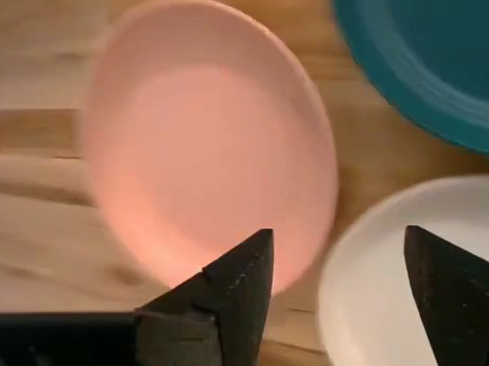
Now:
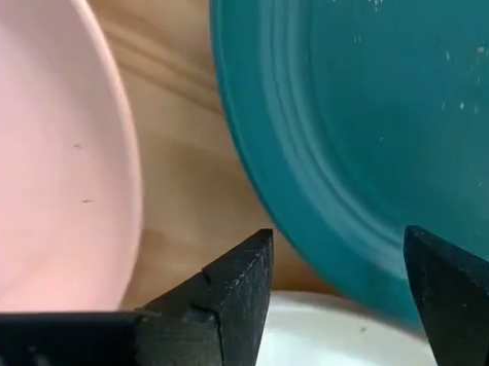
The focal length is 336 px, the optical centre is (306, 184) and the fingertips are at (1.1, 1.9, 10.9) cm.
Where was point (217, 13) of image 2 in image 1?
[335, 18]
